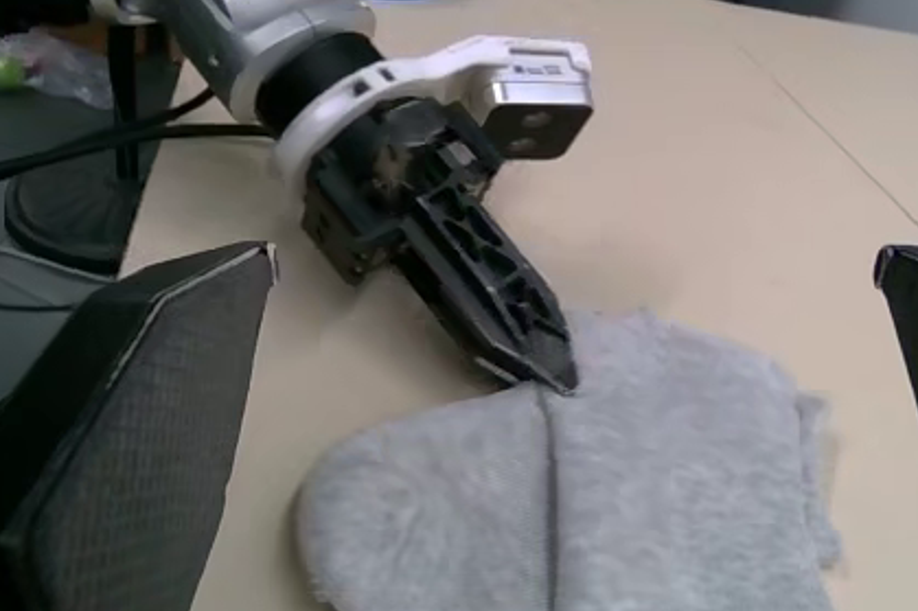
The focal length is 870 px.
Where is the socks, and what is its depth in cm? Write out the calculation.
Position in the image: (640, 542)
Endpoints: (296, 524), (831, 524)
Span in pixels = 831 - 296 = 535 px
Physical span ≈ 14.8 cm
Distance from the camera = focal length × physical span / span in pixels = 870 × 14.8 / 535 = 24.1 cm
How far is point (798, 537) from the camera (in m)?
0.24
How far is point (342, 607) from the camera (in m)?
0.20
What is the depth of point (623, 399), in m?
0.26
